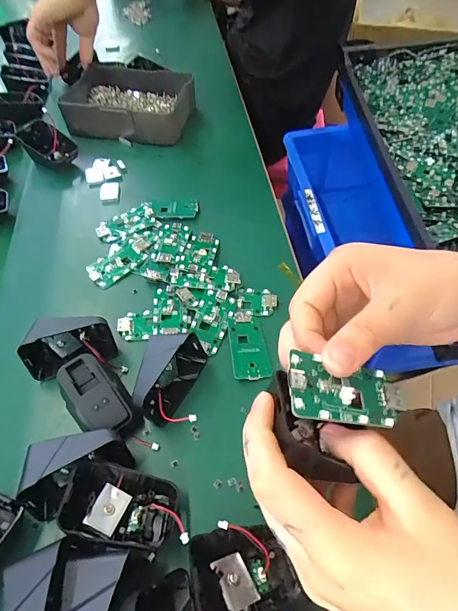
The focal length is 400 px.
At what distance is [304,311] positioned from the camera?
218mm

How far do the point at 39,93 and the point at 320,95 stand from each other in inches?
21.17

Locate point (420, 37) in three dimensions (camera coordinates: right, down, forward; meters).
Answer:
(0.706, -0.984, 1.460)

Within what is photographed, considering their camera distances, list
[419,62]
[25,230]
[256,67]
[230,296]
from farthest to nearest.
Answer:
[256,67] → [419,62] → [25,230] → [230,296]

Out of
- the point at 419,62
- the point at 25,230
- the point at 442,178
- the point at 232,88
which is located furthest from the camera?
the point at 419,62

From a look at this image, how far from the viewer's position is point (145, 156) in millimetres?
515

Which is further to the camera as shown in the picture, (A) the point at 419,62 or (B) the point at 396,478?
(A) the point at 419,62

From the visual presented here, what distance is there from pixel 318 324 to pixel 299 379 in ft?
0.149

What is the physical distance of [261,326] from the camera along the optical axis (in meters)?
0.356

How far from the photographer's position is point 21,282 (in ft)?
1.323

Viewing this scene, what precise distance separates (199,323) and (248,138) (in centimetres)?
30.1

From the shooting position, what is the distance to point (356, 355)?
0.191 metres

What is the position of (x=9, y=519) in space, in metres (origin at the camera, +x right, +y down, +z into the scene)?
(-0.145, 0.142, 0.262)

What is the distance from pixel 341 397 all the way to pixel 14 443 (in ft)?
0.846

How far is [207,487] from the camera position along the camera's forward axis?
278 millimetres

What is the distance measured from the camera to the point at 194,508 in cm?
27.0

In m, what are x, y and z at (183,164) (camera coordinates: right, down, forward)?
(-0.060, -0.184, 0.517)

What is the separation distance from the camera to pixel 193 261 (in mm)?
389

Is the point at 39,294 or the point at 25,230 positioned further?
the point at 25,230

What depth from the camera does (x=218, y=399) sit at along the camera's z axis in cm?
31.6

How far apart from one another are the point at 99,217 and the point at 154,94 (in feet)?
0.818

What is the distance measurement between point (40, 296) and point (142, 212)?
0.139 meters

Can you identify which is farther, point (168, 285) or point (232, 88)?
point (232, 88)
